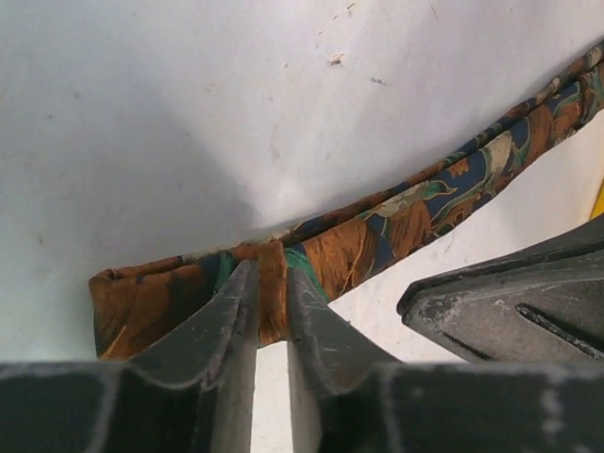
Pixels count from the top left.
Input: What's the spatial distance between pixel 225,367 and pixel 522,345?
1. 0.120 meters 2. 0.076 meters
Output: 1
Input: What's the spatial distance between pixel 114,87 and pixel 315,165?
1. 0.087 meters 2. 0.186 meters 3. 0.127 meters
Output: 1
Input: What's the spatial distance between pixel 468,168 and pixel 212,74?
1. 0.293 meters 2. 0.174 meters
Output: 2
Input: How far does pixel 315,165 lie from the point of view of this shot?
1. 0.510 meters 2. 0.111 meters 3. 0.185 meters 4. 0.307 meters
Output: 3
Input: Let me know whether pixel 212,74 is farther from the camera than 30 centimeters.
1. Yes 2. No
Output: 2
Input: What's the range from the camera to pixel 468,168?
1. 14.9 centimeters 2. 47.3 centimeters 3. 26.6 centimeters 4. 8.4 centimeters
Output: 3
